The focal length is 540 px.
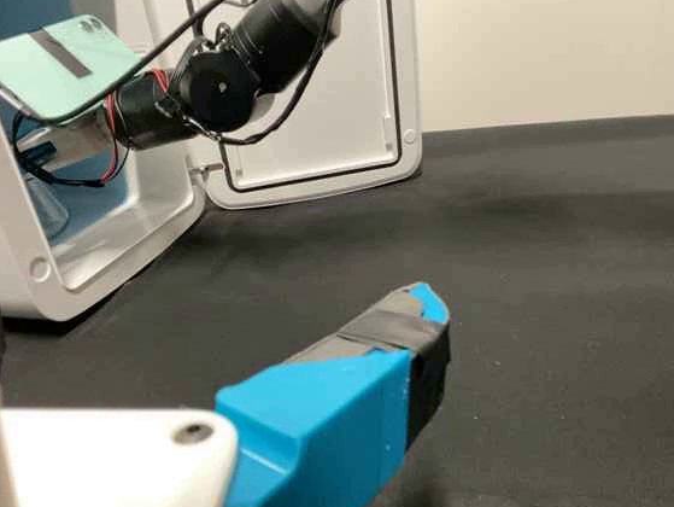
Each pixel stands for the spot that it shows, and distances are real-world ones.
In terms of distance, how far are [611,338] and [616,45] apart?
522 mm

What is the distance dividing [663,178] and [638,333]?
283mm

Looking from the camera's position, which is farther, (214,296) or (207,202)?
(207,202)

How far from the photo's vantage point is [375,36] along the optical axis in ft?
1.902

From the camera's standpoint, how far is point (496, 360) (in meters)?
0.334

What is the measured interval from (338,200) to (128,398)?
1.101 feet

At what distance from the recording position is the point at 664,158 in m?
0.593

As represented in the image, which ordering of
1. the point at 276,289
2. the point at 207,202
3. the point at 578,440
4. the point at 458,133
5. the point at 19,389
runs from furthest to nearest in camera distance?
1. the point at 458,133
2. the point at 207,202
3. the point at 276,289
4. the point at 19,389
5. the point at 578,440

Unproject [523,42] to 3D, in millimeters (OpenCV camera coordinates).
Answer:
(249, -281, 719)

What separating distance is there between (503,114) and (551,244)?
367mm

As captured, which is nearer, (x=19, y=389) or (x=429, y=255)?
(x=19, y=389)

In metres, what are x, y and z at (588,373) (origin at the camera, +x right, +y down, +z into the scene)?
(0.145, 0.069, 0.312)

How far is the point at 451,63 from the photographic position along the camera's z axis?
0.747 meters

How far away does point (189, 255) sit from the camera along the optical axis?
53.6 centimetres

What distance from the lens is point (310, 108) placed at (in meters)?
0.602

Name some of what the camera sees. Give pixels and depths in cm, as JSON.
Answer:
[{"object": "incubator", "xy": [94, 258], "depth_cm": 48.9}, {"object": "open door", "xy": [311, 114], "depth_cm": 60.5}]

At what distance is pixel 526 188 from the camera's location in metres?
0.572

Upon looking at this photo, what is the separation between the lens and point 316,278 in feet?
1.505
